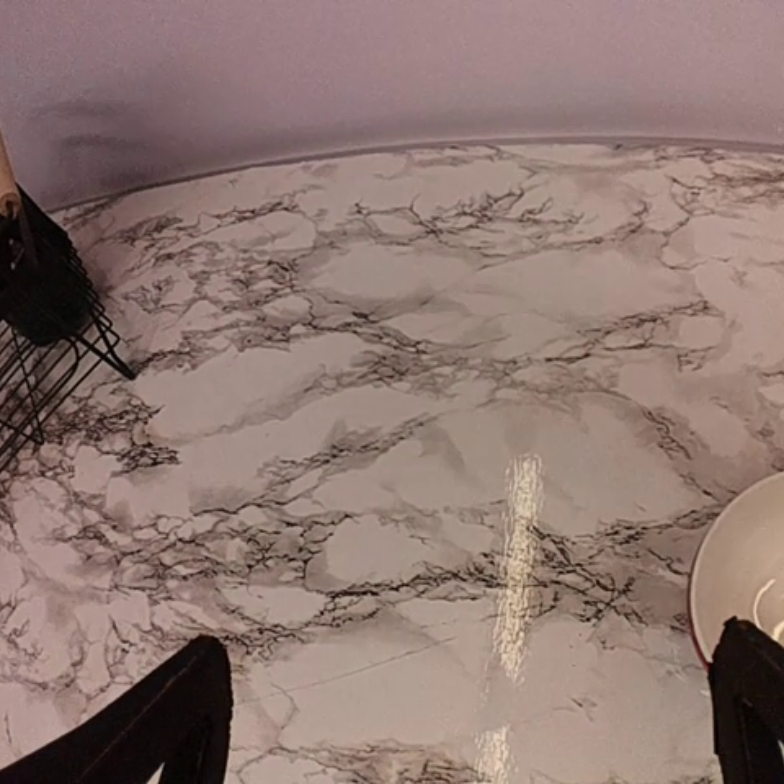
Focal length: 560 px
> Should the handle @ x=8, y=200 go left or right, in this view, to end up in line with the gripper?
Right.
> Does a forward move of 50cm take the gripper's fingertips past the handle @ x=8, y=200? Return a boolean.
True
> In the image, which vertical direction moves the gripper away from the handle @ x=8, y=200?
Down.
